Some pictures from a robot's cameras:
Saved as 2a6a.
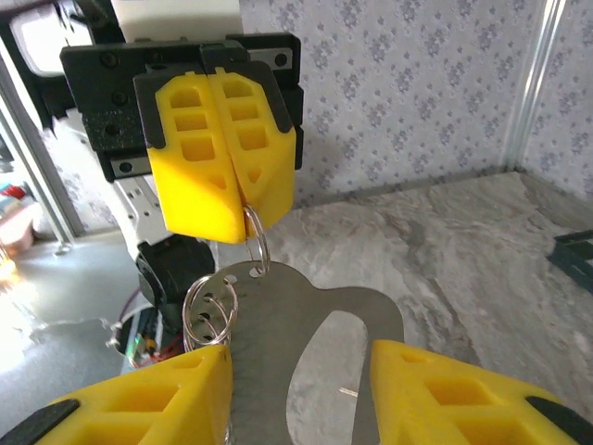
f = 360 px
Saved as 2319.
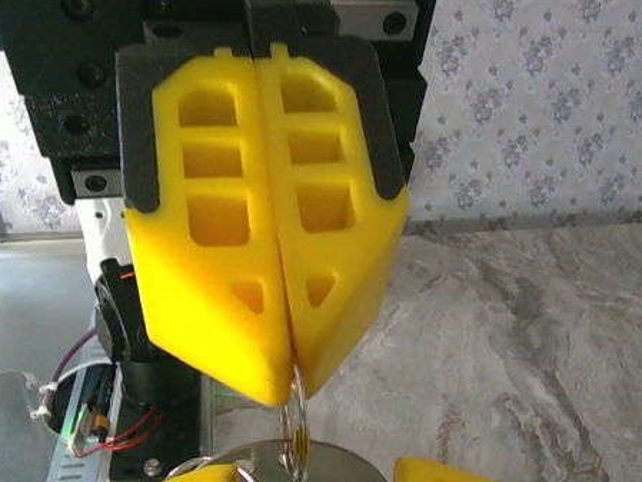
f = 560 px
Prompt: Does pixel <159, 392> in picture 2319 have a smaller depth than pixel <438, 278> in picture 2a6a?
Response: Yes.

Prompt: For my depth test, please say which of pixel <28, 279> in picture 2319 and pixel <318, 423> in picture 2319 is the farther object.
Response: pixel <28, 279> in picture 2319

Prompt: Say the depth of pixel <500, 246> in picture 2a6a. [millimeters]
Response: 622

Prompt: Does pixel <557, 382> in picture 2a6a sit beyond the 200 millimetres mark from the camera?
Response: Yes.

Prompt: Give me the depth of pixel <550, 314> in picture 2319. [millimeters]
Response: 629

